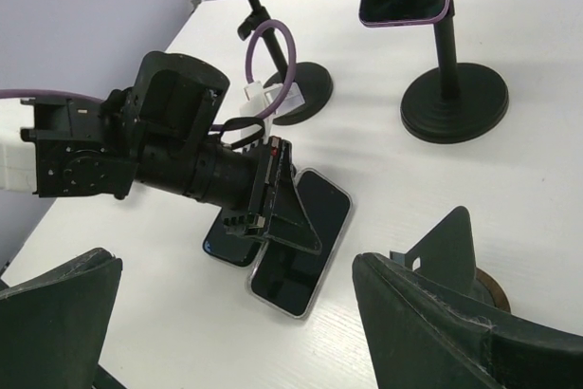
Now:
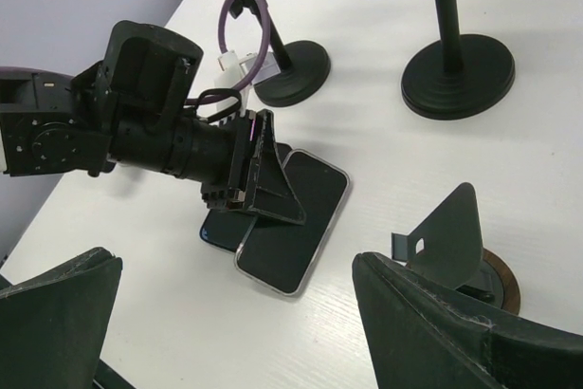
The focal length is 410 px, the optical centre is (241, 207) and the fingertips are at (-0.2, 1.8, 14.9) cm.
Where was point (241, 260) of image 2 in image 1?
[253, 283]
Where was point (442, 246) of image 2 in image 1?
[437, 264]
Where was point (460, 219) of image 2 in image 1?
[455, 240]
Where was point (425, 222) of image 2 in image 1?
[421, 241]
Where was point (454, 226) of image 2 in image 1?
[449, 246]
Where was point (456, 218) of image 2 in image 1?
[451, 239]
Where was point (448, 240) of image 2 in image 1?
[443, 259]
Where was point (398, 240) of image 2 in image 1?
[396, 258]
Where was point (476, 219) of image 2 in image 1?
[470, 240]
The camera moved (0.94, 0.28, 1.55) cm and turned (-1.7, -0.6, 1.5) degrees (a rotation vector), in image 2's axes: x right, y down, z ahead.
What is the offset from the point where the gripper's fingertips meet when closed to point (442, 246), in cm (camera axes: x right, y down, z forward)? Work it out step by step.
In image 1: (437, 264)
Lens distortion: small
Without the rotation = (437, 264) rotated by (1.7, 0.6, -1.5) degrees = (443, 247)
Shift in x = 443 - 442 = 1 px, too small to triangulate
Estimated depth: about 27.8 cm
Right of the camera = (x - centre x) * depth / focal length = (442 - 241) * 27.8 / 410 = 13.6 cm
Down from the camera = (y - centre y) * depth / focal length = (246 - 207) * 27.8 / 410 = 2.6 cm
Offset = (right, down, depth) - fingertips = (13.6, 2.6, 27.8) - (-0.2, 1.8, 14.9) = (13.8, 0.8, 12.9) cm
Is that point where the fingertips would close? no
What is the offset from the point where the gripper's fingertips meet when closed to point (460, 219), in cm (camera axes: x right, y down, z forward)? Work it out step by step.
In image 1: (455, 240)
Lens distortion: small
Without the rotation = (455, 240) rotated by (1.7, 0.6, -1.5) degrees = (461, 222)
Shift in y = 222 - 219 = 3 px, too small to triangulate
Estimated depth: about 26.1 cm
Right of the camera: about 14.1 cm
Down from the camera: about 0.8 cm
Offset = (right, down, depth) - fingertips = (14.1, 0.8, 26.1) - (-0.2, 1.8, 14.9) = (14.3, -1.0, 11.2) cm
Is that point where the fingertips would close? no
